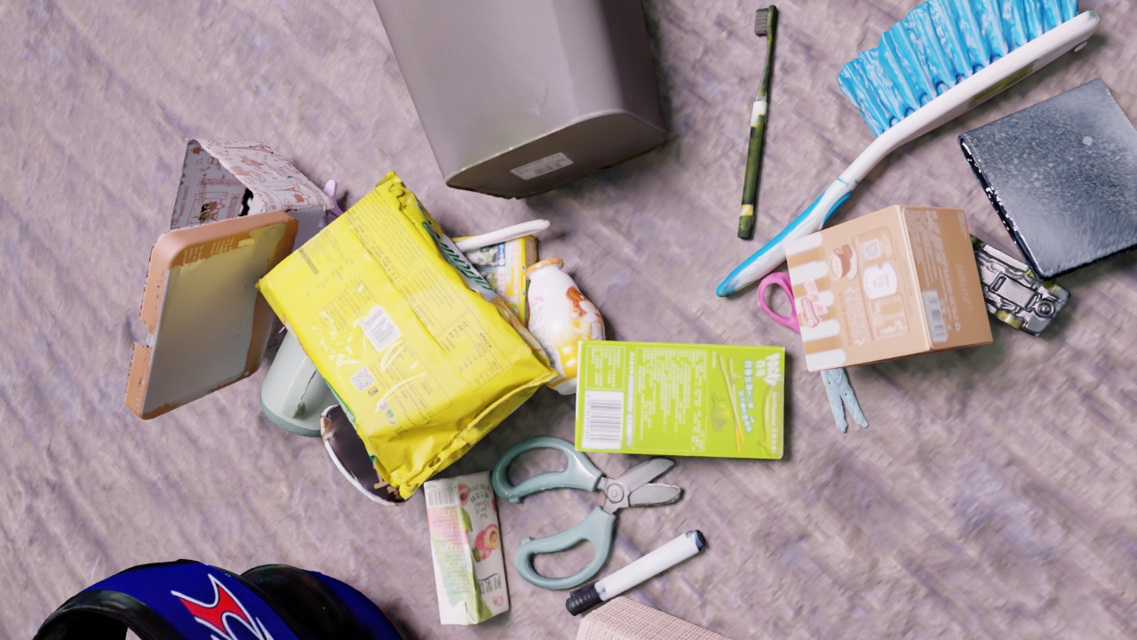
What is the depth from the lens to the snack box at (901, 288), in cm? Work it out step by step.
Edges: (795, 305), (978, 271)
Real span across the line of sight ~ 12.6 cm
Apparent span = sqrt((978 - 795)**2 + (305 - 271)**2) = 186 px
Focal length ~ 820 px
Distance from the camera = focal length * real span / apparent span = 820 * 12.6 / 186 = 55.5 cm
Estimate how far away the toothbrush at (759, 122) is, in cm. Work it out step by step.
Edges: (767, 7), (747, 240)
Real span across the line of sight ~ 18.5 cm
Apparent span = sqrt((767 - 747)**2 + (240 - 7)**2) = 234 px
Distance from the camera = focal length * real span / apparent span = 820 * 18.5 / 234 = 64.8 cm
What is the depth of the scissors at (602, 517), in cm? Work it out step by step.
Edges: (495, 491), (683, 491)
Real span across the line of sight ~ 15.7 cm
Apparent span = 683 - 495 = 188 px
Distance from the camera = focal length * real span / apparent span = 820 * 15.7 / 188 = 68.5 cm
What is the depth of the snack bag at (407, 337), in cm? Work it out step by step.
Edges: (310, 239), (478, 441)
Real span across the line of sight ~ 20.9 cm
Apparent span = sqrt((478 - 310)**2 + (441 - 239)**2) = 263 px
Distance from the camera = focal length * real span / apparent span = 820 * 20.9 / 263 = 65.2 cm
